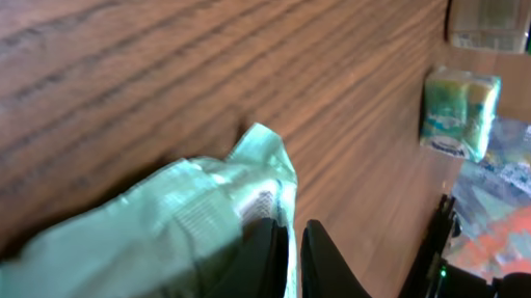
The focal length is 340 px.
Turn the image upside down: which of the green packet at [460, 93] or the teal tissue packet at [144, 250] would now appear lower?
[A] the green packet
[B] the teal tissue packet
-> A
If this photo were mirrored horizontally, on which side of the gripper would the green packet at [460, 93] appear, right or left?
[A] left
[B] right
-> A
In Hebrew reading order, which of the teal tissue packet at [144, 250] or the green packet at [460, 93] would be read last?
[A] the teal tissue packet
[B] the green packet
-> A
